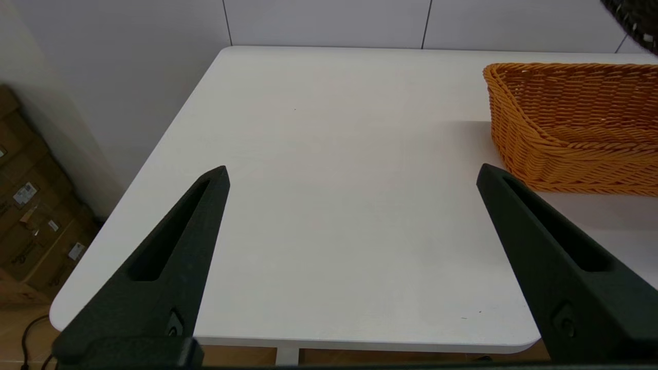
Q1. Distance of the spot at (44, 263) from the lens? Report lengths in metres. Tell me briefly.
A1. Roughly 0.929m from the viewpoint.

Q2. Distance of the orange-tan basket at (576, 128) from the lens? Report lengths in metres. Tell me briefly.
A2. Roughly 0.501m from the viewpoint.

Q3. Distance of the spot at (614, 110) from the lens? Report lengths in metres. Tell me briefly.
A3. Roughly 0.487m from the viewpoint.

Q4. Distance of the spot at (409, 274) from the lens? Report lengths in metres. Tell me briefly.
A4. Roughly 0.316m from the viewpoint.

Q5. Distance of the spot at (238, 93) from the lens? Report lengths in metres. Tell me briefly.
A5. Roughly 0.540m from the viewpoint.

